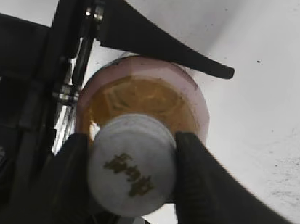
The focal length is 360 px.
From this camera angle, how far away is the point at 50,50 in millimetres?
151

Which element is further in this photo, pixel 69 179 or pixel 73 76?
pixel 73 76

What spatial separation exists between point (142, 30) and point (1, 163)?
62.3 cm

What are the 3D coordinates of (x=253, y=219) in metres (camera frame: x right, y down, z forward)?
(0.020, 0.021, 0.074)

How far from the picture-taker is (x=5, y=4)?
0.309 m

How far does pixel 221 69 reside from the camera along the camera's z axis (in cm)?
18.4

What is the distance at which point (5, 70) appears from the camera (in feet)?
0.470

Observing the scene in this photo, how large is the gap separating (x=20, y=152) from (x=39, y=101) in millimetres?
28

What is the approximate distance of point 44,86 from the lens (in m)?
0.147

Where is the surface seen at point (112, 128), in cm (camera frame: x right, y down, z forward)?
(-1.2, 0.5, 11.5)

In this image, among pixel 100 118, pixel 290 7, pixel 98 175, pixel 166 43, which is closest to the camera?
pixel 98 175

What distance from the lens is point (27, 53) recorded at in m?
0.148

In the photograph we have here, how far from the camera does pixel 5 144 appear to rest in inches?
6.38

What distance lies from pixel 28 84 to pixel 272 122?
0.240m

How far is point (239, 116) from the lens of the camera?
324mm

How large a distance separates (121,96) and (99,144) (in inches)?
1.54

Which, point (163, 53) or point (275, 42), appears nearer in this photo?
point (163, 53)

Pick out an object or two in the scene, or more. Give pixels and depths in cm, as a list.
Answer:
- cap (129,164): 11.3 cm
